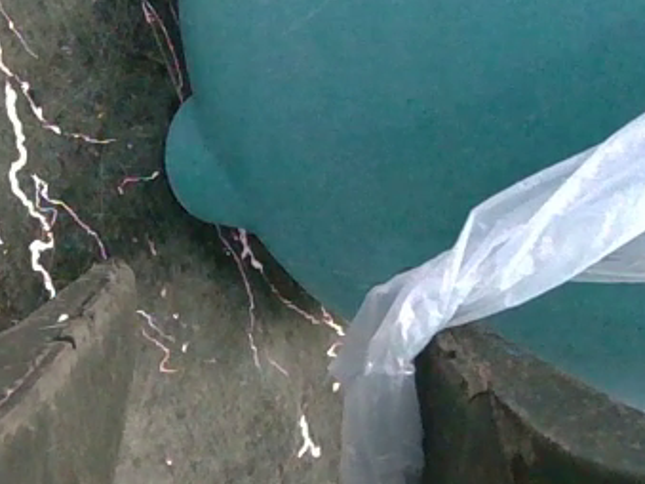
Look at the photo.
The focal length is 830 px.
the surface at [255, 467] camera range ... 24.2 centimeters
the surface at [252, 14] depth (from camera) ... 15.5 centimeters
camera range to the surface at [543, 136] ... 12.5 centimeters
